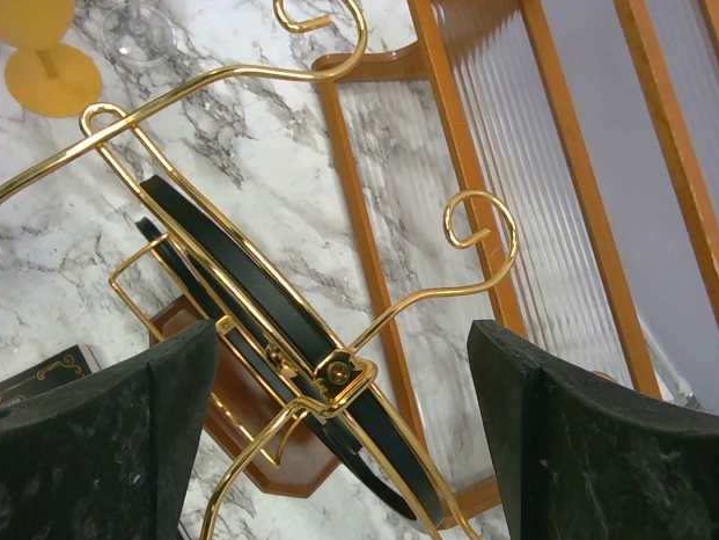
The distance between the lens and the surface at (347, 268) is 482 millimeters.
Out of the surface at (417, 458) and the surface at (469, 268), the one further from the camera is the surface at (469, 268).
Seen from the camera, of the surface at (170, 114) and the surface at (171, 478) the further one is the surface at (170, 114).
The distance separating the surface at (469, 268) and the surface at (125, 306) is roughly 363 millimeters.
